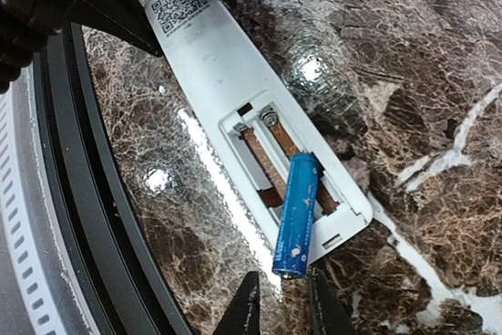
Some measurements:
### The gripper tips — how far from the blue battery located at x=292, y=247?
1.4 cm

